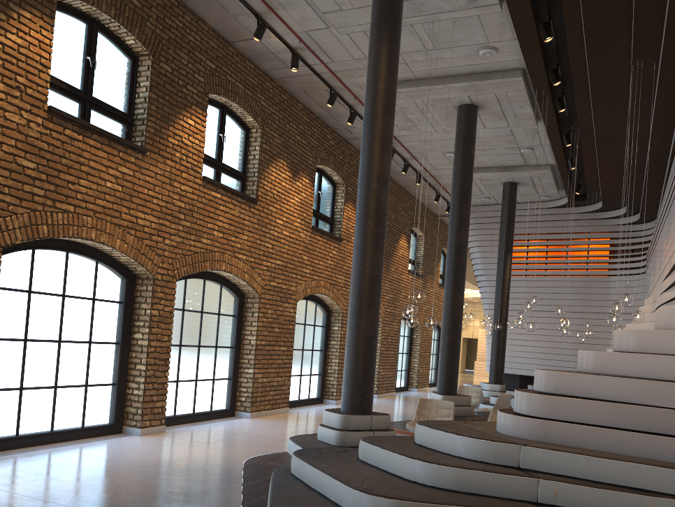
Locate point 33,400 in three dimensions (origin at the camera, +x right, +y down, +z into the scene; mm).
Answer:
(-3628, 1741, 7176)

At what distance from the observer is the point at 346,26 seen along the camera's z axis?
925 centimetres

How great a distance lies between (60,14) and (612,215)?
588 inches

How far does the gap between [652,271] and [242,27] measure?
368 inches

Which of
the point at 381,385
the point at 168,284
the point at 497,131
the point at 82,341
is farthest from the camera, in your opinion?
the point at 381,385

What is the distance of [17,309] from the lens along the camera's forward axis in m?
7.03

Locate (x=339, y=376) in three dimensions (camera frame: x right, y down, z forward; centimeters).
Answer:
(6, 293, 1449)

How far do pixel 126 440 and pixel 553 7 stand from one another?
7957mm

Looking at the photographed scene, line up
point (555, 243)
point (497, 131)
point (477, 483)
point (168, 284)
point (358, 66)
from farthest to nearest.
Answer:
point (555, 243), point (497, 131), point (358, 66), point (168, 284), point (477, 483)

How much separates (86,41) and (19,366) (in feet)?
13.3

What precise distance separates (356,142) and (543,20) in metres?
6.38

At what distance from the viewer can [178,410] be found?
9617mm

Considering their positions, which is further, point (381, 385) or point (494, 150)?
point (381, 385)

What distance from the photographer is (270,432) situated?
31.0ft

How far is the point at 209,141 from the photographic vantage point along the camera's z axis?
33.7ft

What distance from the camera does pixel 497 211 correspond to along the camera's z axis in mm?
19552

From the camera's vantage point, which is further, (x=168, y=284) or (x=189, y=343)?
(x=189, y=343)

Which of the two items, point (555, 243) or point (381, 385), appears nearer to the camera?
point (381, 385)

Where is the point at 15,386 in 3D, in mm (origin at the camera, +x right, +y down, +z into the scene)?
(-3717, 1527, 6972)

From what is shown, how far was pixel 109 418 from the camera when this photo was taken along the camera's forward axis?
827 cm

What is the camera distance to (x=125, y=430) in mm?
8388

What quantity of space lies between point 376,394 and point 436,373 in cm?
754

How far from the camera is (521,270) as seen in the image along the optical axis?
802 inches
